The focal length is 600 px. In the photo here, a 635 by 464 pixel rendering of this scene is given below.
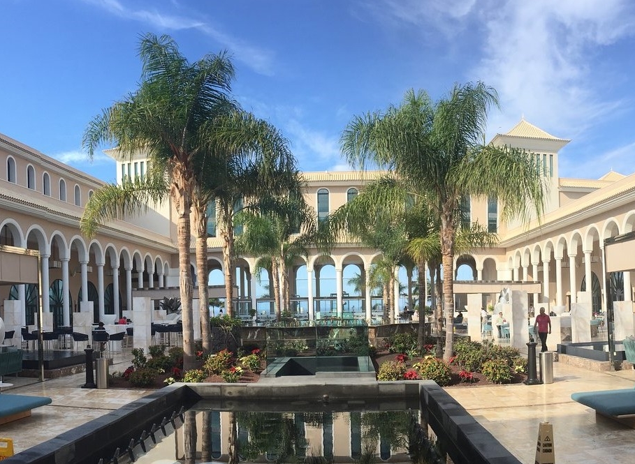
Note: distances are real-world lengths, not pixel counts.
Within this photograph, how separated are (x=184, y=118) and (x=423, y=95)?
18.3 feet

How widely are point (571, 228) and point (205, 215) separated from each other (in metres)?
21.9

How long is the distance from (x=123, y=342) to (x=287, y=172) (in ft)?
40.3

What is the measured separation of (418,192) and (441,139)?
1446 mm

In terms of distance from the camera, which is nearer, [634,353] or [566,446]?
[566,446]

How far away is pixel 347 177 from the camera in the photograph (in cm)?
4563

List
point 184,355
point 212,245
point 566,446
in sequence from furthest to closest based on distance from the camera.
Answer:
point 212,245 > point 184,355 > point 566,446

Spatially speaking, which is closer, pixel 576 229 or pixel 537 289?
pixel 537 289

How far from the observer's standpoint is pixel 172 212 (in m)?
46.7

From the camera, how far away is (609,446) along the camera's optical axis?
22.7 feet

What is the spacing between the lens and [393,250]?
68.8 feet

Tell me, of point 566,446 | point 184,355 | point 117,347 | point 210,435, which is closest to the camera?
point 566,446

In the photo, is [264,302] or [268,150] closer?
[268,150]

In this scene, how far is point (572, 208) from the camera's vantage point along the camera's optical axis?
2966 cm

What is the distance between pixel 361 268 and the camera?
52.0 m

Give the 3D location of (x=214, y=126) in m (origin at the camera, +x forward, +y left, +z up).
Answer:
(13.06, 2.26, 2.30)

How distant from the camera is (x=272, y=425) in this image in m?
9.18

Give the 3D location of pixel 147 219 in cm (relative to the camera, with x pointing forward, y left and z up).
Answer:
(4516, 1293, 95)

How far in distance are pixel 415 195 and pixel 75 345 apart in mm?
13008

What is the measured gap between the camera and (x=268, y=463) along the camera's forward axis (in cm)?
720

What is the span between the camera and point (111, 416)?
7867mm

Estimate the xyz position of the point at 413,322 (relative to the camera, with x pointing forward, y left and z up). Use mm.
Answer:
(21613, -3443, -3248)

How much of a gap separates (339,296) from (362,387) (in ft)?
97.3
